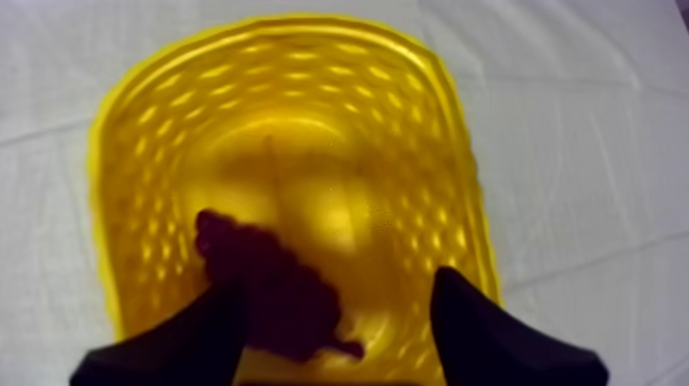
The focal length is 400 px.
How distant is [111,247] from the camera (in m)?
0.15

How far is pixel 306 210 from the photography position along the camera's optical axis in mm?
267

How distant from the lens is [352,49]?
204 mm

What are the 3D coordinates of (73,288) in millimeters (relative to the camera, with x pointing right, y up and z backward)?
(-204, -68, -229)

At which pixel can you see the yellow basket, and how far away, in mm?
[122, 133], 167 mm

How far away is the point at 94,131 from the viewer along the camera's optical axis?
0.15 m

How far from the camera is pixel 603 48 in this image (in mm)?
340

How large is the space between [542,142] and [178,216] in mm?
286

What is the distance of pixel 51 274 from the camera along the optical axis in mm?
226

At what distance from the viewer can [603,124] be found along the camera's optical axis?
1.073ft

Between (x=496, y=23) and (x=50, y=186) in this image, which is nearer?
(x=50, y=186)

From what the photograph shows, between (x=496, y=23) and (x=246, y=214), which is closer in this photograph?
(x=246, y=214)

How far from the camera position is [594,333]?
0.30 m

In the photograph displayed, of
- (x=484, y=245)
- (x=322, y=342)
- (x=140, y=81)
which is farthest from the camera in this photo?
(x=322, y=342)

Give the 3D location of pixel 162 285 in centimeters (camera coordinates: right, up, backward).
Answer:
(-10.4, -5.0, -19.4)

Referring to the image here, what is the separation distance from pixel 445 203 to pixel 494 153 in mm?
111

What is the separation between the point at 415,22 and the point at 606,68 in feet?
0.70

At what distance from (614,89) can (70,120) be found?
493 mm
